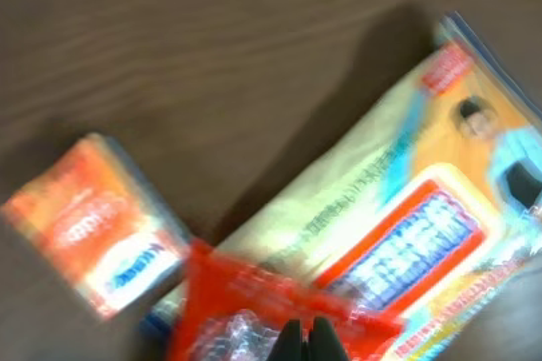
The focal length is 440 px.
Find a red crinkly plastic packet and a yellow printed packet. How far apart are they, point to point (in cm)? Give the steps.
Red crinkly plastic packet: pixel (244, 300), depth ≈ 21.4 cm
Yellow printed packet: pixel (448, 187), depth ≈ 21.7 cm
Difference in the image plane ≈ 11.6 cm
Depth difference = 21.7 − 21.4 = 0.3 cm
Total distance = √(difference in the image plane² + depth difference²) = √(11.6² + 0.3²) = 11.6 cm
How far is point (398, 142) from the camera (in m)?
0.22
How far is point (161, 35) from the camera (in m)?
0.23
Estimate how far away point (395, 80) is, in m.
0.25
